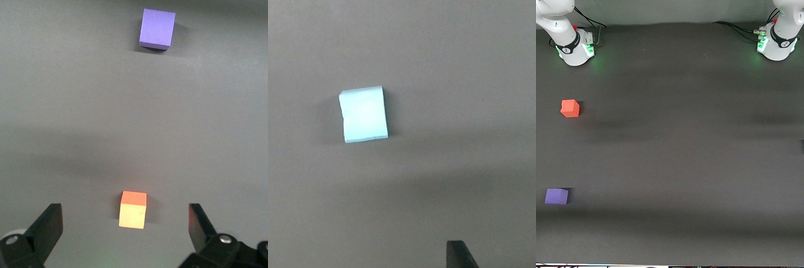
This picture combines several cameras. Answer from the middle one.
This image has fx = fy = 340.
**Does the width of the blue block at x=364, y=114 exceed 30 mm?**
Yes

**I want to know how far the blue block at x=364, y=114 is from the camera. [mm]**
About 446 mm

